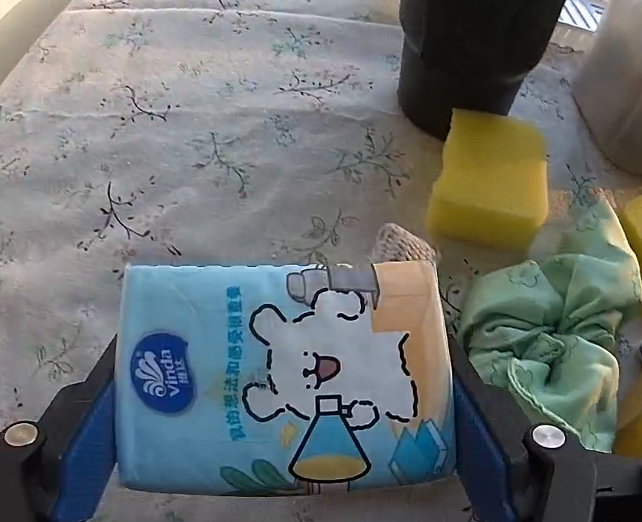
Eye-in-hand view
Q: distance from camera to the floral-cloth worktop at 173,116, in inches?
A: Depth: 9.9in.
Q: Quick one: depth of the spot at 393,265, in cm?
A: Roughly 11.0cm.
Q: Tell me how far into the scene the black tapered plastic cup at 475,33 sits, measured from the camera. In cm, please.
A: I'd estimate 17.7cm.
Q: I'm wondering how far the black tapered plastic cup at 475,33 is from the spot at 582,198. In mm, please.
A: It comes to 120mm.
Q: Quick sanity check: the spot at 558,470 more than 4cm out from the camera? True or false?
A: true
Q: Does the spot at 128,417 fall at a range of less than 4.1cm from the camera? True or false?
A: false
